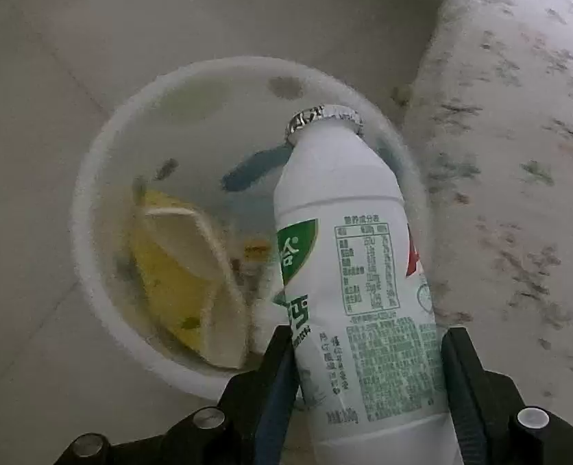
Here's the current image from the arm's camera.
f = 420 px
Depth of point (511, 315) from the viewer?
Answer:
20.0 centimeters
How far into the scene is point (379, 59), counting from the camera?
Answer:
65.3 centimeters
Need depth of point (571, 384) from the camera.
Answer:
18.9 centimeters
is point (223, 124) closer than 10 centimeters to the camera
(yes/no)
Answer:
no
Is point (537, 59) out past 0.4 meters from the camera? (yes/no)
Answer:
no
